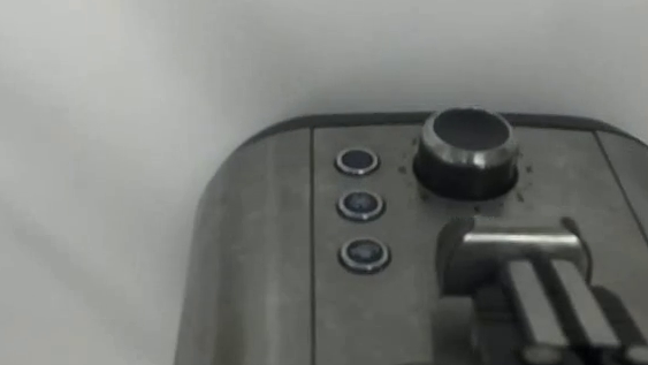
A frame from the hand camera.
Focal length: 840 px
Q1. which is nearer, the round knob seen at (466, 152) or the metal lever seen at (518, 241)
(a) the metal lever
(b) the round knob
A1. a

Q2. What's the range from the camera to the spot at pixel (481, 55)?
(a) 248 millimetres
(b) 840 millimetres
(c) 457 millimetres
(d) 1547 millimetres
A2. a

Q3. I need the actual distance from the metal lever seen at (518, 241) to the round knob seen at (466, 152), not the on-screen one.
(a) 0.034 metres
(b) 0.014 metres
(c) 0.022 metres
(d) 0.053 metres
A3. a

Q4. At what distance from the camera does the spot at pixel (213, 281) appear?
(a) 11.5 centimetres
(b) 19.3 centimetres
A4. b

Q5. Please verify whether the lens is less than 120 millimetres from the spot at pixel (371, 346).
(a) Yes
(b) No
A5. b

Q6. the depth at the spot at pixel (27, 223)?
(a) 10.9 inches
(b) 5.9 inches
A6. a

